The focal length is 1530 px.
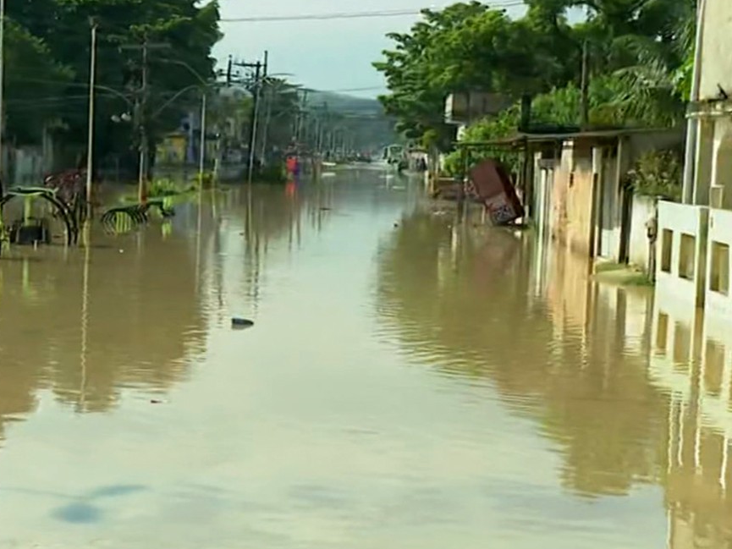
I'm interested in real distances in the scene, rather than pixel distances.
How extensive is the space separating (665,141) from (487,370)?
55.1ft

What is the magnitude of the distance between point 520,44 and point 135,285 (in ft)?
126

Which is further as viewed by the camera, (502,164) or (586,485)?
(502,164)

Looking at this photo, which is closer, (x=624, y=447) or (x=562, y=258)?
(x=624, y=447)

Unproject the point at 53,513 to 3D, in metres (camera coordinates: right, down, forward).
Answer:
(-2.03, 1.55, 9.90)

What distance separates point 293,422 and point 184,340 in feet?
19.2

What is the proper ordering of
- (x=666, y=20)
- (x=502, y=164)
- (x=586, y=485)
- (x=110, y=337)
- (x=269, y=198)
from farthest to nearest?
(x=269, y=198)
(x=502, y=164)
(x=666, y=20)
(x=110, y=337)
(x=586, y=485)

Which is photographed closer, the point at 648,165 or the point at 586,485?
the point at 586,485

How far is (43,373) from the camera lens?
1592 cm

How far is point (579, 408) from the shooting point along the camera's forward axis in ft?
49.9

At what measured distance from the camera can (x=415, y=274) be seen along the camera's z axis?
102ft

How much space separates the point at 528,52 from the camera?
62.1 metres

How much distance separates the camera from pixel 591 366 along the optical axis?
18.2 meters

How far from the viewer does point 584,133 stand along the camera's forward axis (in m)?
34.2

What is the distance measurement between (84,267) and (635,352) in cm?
1314

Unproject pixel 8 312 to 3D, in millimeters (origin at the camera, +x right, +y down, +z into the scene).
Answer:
(-4977, 530, 21137)

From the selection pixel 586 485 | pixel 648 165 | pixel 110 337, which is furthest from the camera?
pixel 648 165

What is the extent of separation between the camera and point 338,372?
17.0 meters

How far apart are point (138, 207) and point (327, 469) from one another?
34.9 meters

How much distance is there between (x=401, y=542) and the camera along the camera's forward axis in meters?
9.58

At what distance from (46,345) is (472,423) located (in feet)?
20.7

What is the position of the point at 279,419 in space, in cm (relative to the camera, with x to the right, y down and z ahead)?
(-78, 131, 1376)

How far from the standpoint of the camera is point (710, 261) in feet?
79.2
